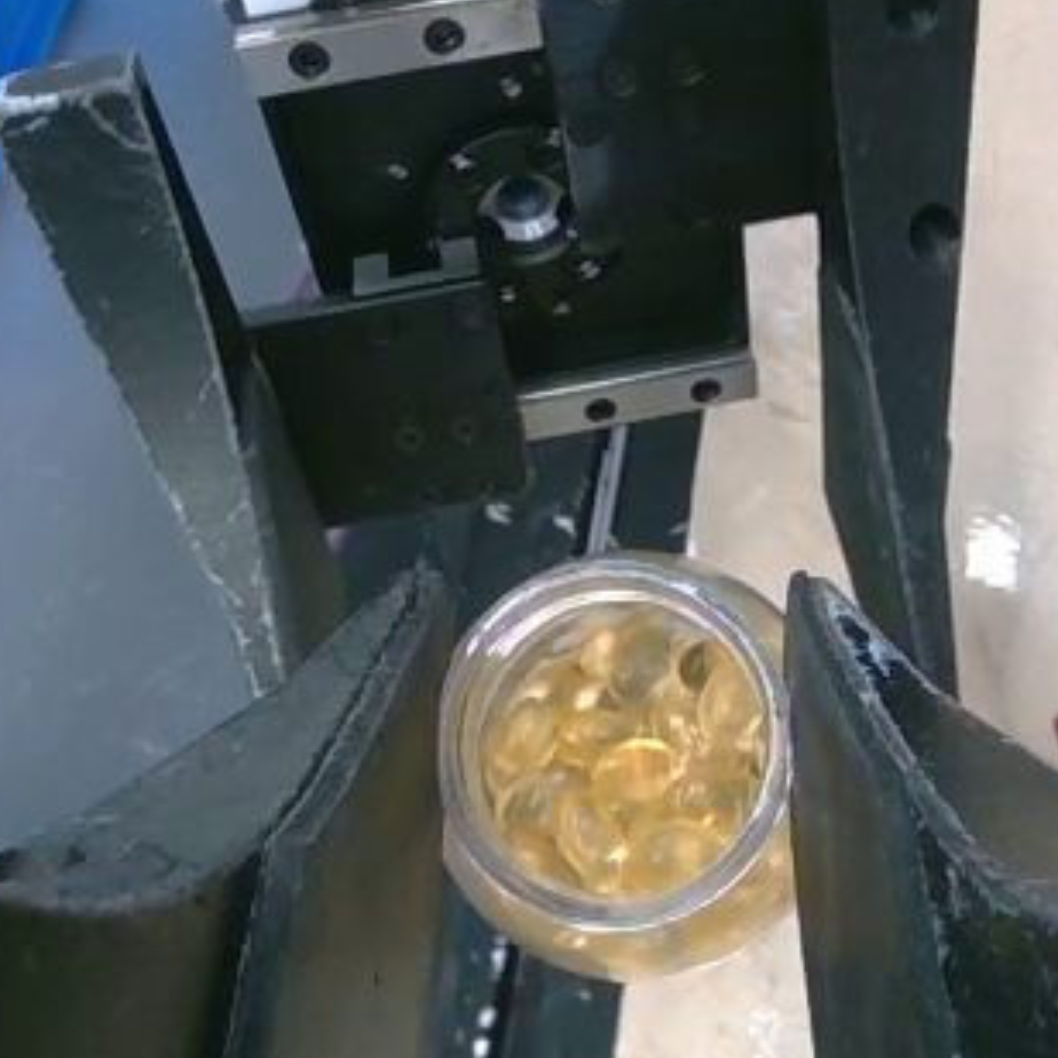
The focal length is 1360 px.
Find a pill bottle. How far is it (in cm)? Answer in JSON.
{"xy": [613, 705], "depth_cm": 16.9}
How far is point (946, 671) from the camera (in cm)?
19.5
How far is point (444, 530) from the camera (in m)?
0.496
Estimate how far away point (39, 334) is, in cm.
67.5
